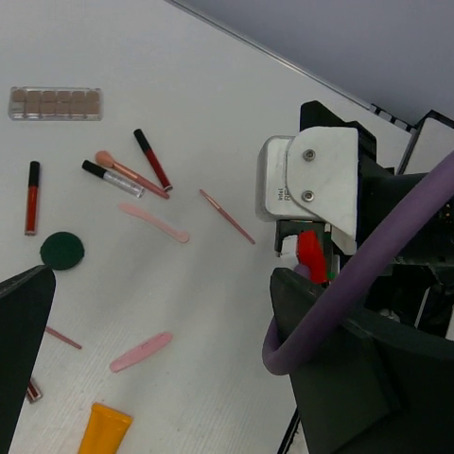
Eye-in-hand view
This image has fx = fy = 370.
<question>Would turning the camera left swing it toward or away from the dark-green round compact?</question>
<answer>toward</answer>
<question>The red gloss tube gets reached by a sideways scan starting at the image centre if the scan goes which way, left or right?</question>
<answer>left</answer>
<question>From the camera's view, which side of the gripper is the red gloss tube not on, left or right?</question>
<answer>right</answer>
